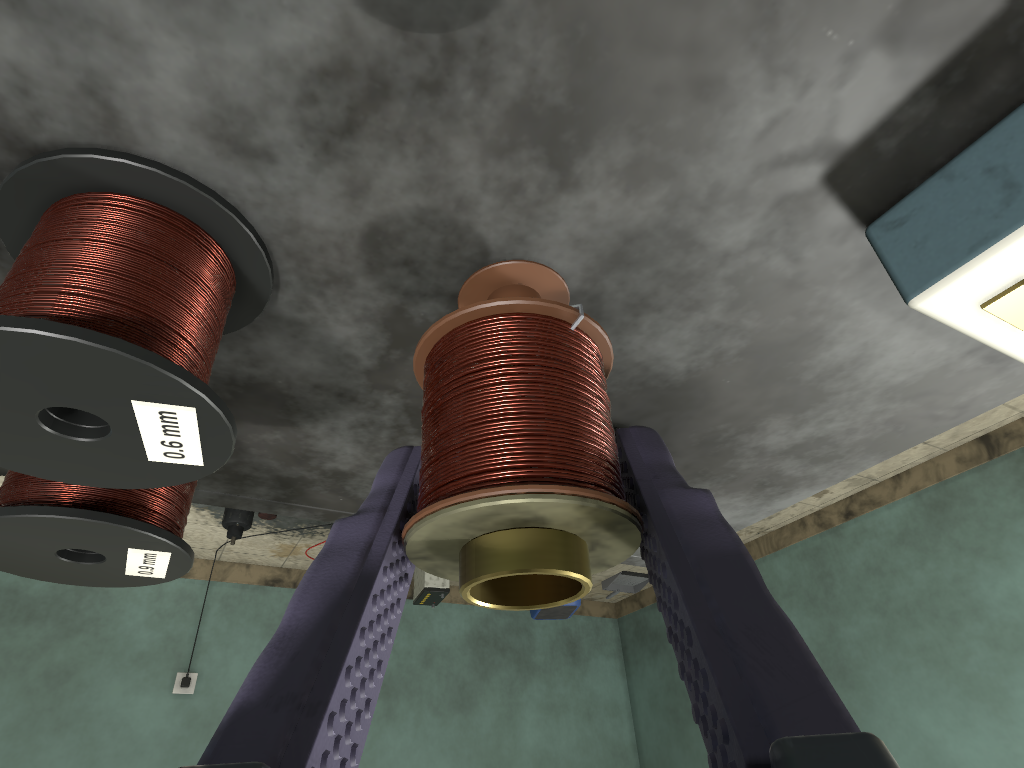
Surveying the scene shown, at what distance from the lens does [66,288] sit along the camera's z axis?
7.25 inches

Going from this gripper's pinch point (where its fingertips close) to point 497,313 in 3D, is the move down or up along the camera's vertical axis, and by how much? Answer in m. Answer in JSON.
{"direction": "up", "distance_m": 0.038}

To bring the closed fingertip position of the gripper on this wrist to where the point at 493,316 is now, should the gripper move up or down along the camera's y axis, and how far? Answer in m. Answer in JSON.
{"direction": "up", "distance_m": 0.037}

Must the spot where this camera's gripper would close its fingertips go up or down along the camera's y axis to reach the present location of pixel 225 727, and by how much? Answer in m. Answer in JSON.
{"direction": "down", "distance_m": 0.023}

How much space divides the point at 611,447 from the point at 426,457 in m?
0.039

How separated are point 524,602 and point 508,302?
0.217 feet

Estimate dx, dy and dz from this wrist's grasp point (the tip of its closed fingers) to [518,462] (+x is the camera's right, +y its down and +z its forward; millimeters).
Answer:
(-2, -7, -53)

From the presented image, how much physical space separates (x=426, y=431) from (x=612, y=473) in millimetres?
41

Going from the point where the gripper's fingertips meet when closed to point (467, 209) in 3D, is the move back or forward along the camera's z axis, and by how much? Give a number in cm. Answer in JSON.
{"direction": "forward", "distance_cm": 6.5}

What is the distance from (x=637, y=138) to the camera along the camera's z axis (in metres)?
0.211

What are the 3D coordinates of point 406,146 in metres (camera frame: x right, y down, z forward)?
(-0.037, -0.082, 0.209)

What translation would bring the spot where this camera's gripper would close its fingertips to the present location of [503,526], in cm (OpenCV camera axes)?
(-0.5, 0.5, -5.1)

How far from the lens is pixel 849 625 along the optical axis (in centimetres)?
262.7

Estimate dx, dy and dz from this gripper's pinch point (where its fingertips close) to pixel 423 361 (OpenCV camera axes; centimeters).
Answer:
(-2.5, -2.8, -1.7)

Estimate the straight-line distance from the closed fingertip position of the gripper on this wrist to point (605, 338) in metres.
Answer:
0.044

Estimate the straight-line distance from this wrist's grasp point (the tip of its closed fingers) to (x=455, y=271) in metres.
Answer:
0.119

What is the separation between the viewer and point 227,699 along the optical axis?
8.838ft

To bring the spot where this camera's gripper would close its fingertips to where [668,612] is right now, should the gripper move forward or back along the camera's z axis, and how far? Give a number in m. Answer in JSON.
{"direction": "back", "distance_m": 0.062}

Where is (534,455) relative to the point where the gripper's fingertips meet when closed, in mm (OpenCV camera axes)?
(1, -9, -52)

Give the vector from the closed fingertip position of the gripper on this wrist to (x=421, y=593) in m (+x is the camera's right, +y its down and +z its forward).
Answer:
(-0.447, 1.005, 2.783)
